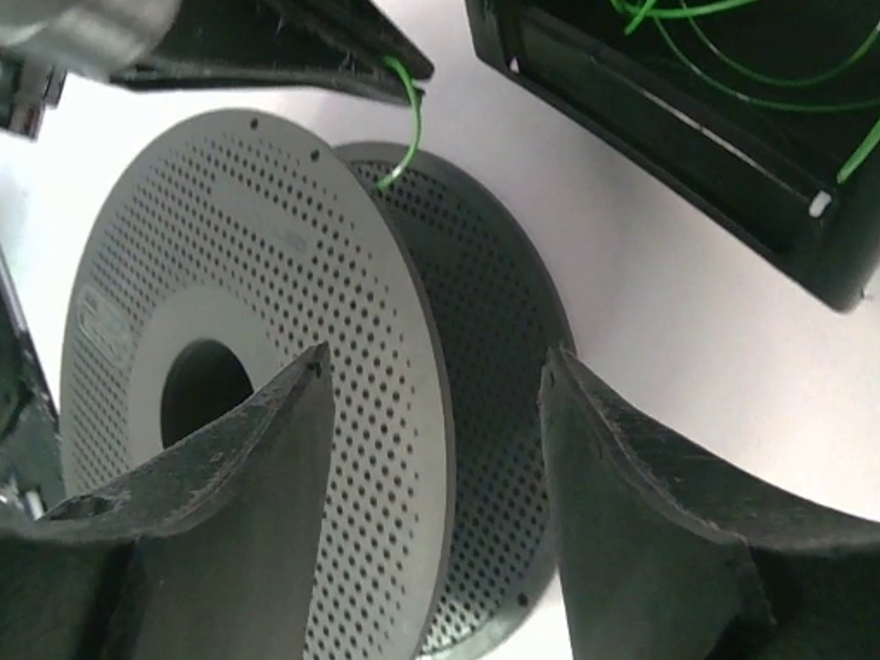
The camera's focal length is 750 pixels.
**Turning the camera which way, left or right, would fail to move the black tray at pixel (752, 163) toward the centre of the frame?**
Left

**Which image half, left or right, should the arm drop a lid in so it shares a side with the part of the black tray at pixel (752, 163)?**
Right

